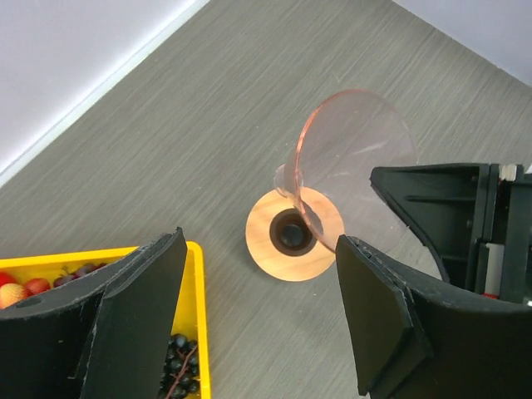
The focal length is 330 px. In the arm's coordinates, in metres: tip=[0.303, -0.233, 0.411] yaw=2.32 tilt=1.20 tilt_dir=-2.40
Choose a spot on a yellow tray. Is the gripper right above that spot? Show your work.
Yellow tray: at (185, 313)
Spot straight below the gripper: (260, 289)
Error right in the picture ≈ -0.118 m
Error up in the picture ≈ -0.037 m
Picture right, in the arm's axes = (cos(yaw), sin(yaw)) = (cos(2.32), sin(2.32)) = (-0.681, 0.732)
Picture up, in the arm's axes = (-sin(yaw), cos(yaw)) = (-0.732, -0.681)
Move = error right × picture right + error up × picture up = -0.118 × (-0.681, 0.732) + (-0.037) × (-0.732, -0.681) = (0.107, -0.061) m
Target = tip + move = (0.303, -0.233) + (0.107, -0.061) = (0.410, -0.294) m
Length of the move = √(0.107² + (-0.061)²) = 0.123 m
Lined up (within 0.02 m)? 0.123 ≥ 0.02, so no
